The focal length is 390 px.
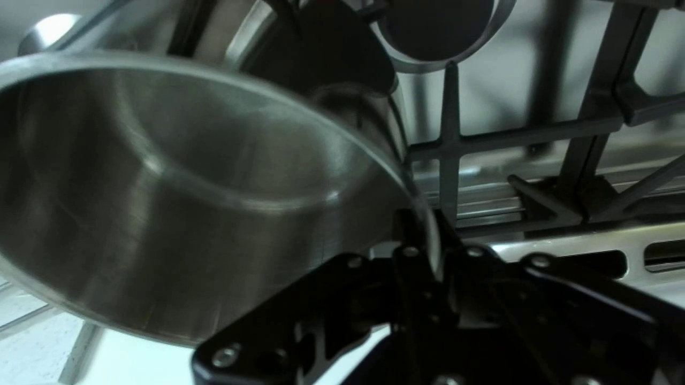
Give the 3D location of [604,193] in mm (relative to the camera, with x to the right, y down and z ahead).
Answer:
(204, 0, 310)

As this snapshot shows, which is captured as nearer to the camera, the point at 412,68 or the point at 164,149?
the point at 164,149

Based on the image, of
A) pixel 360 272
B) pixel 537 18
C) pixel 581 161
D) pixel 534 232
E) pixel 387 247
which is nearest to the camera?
pixel 360 272

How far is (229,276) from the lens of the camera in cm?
21.9

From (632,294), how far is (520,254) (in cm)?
24.3

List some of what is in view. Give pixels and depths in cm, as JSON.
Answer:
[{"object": "grates", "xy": [513, 139], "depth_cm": 24.8}]

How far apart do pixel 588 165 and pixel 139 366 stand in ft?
1.476

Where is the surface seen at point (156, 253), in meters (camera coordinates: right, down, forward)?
(-0.101, 0.032, 0.209)

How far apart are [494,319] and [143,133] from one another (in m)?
0.181

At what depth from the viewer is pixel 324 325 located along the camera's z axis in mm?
105

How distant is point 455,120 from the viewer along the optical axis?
0.755 feet

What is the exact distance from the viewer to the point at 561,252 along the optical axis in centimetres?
33.2

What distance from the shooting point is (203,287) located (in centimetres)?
21.4

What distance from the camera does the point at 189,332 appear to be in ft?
0.662

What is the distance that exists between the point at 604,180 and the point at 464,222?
113mm

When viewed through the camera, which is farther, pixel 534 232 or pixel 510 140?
pixel 534 232

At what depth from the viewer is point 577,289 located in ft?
0.351

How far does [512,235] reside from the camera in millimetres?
335
